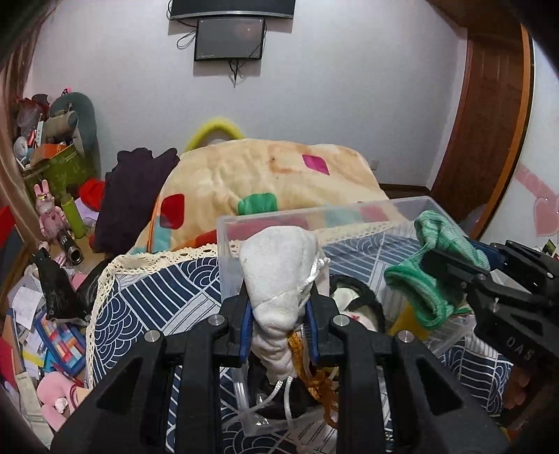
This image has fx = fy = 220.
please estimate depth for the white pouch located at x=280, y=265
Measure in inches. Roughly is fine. Approximately 4 inches
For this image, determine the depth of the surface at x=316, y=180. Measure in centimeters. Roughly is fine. Approximately 58 centimeters
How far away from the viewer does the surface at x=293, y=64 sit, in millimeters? Approximately 1065 millimeters
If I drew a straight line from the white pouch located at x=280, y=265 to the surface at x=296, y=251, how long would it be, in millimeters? Approximately 10 millimeters
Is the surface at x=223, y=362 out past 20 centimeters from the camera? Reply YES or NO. NO
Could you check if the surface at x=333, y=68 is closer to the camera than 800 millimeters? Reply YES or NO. NO
